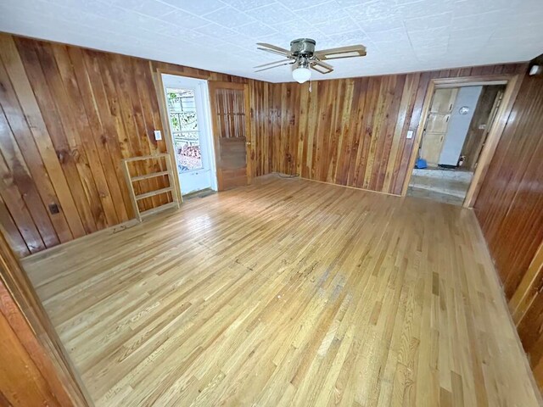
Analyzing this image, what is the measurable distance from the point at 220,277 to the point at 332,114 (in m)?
4.04

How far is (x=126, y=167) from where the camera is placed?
289 centimetres

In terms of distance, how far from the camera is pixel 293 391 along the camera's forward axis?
1250mm

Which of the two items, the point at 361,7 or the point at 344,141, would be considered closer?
the point at 361,7

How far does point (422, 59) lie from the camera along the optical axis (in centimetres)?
275

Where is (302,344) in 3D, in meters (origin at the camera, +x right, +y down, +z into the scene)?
(0.22, 1.00, 1.50)

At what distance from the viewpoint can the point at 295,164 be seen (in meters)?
5.41

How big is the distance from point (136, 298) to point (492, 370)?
2672mm

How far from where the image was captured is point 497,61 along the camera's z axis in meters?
2.80

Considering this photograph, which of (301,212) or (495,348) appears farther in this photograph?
(301,212)

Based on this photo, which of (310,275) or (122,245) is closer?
(310,275)

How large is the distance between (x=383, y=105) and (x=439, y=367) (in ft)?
13.2

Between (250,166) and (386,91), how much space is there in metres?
3.02

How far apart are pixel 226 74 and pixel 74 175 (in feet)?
9.53

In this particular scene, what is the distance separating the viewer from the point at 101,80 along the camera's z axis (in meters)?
2.56

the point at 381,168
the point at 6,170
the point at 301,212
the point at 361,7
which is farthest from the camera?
the point at 381,168

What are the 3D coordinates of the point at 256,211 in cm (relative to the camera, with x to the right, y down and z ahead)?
(-25, 13, 352)

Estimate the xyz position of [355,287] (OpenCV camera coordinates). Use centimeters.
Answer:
(79, 79, 200)

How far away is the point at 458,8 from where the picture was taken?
4.84 ft

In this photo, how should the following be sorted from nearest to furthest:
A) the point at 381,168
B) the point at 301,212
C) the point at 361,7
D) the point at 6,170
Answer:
the point at 361,7 → the point at 6,170 → the point at 301,212 → the point at 381,168

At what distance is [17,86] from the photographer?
2.06 m

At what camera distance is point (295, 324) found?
5.41 feet

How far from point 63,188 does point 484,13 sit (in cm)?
427
